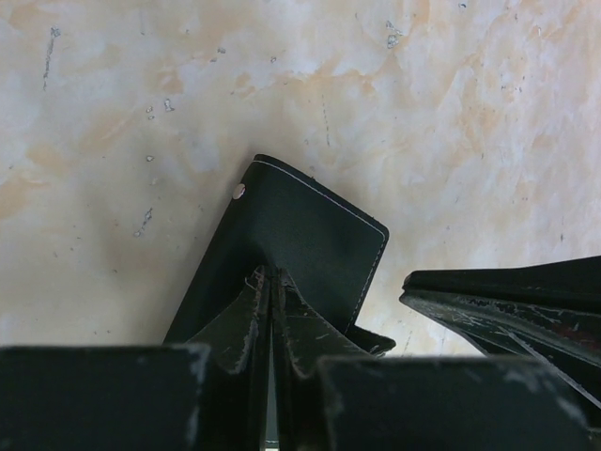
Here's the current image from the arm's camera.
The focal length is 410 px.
How much distance separates the camera from point 255,262? Round it. Don't use digits.
=> Fifteen centimetres
Estimate the distance from the camera to point 218,29. Round it. Don't use digits.
=> Fourteen centimetres
Who's closer to the camera, point 226,344 or point 520,244?
=> Point 226,344
Tell me the distance from the camera to point 76,266. Round it. Don't use digits.
=> Twelve centimetres
what is distance of point 92,48 to the camera
Round it. Don't use digits.
=> Twelve centimetres
